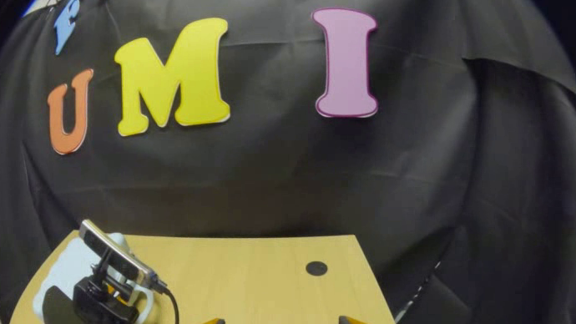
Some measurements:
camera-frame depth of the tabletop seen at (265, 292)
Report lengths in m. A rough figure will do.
0.52 meters
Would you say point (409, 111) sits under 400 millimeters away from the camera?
No
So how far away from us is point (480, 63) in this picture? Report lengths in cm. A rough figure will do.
64 centimeters
